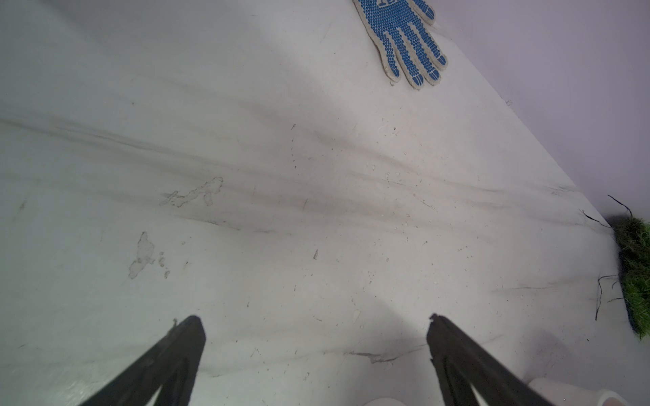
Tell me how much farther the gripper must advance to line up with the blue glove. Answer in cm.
31.2
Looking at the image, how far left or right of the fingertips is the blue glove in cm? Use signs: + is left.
-10.4
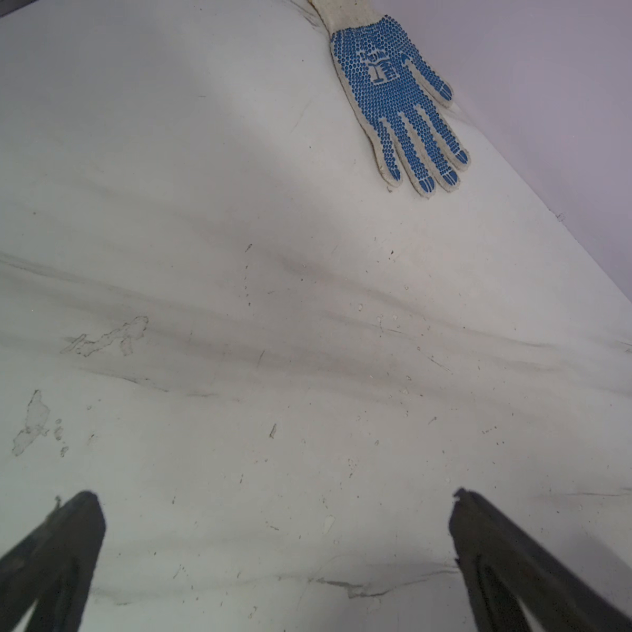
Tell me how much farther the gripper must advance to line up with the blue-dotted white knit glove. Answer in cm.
35.3
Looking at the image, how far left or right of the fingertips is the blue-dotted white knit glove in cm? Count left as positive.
-10.1
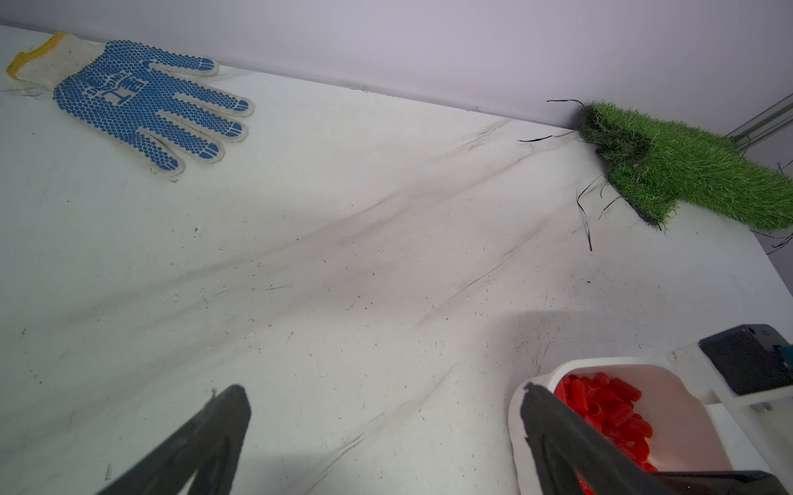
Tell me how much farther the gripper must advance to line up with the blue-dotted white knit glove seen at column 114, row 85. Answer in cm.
28.0
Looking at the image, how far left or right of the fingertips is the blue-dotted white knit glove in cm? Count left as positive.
30.0
